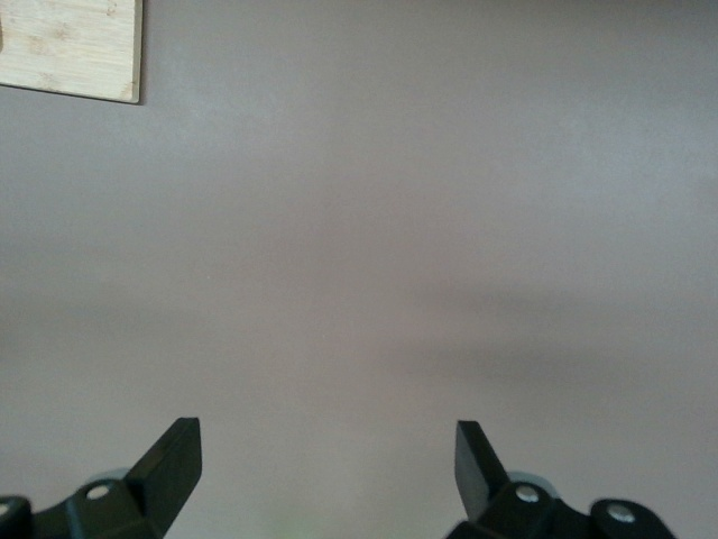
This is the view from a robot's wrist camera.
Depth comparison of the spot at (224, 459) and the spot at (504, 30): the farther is the spot at (224, 459).
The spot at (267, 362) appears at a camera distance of 58.4 cm.
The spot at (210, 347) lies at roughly 58.0 cm from the camera.
